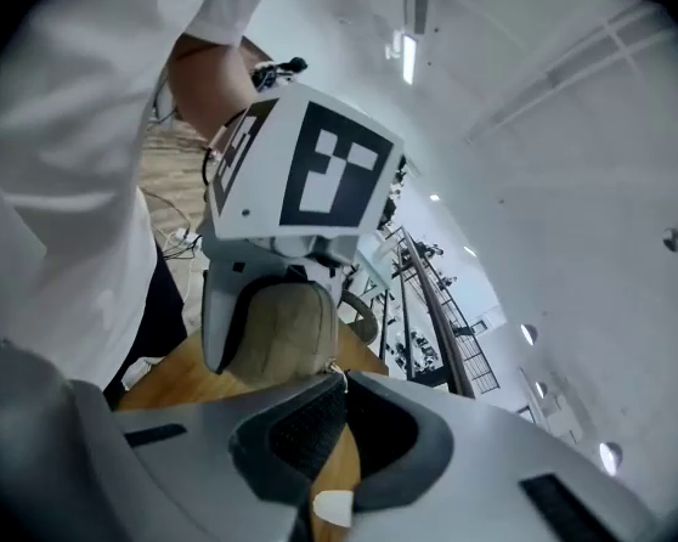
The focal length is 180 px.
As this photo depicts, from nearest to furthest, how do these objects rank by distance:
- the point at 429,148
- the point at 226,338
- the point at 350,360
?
the point at 226,338 < the point at 350,360 < the point at 429,148

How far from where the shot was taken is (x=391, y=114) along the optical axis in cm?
323.5

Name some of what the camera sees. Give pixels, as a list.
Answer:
- small glint (332, 372)

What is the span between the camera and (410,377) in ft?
2.258

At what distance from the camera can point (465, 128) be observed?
8.228ft

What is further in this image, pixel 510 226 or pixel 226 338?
pixel 510 226

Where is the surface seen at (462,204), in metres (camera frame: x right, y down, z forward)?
(2.643, -1.469, 3.382)

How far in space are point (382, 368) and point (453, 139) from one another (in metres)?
4.351

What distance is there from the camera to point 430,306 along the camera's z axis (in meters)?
0.981

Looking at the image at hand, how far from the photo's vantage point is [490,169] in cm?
270.9

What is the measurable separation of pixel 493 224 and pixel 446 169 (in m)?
1.555

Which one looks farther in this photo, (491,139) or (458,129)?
(458,129)

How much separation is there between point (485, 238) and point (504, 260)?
28.49 inches

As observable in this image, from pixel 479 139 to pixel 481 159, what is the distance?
1.488 ft

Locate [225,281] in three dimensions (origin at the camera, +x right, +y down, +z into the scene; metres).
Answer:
(-0.084, 0.007, 0.125)

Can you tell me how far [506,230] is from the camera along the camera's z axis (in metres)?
3.007

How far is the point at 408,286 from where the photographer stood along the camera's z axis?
4871 millimetres

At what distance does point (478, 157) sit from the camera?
2776 mm
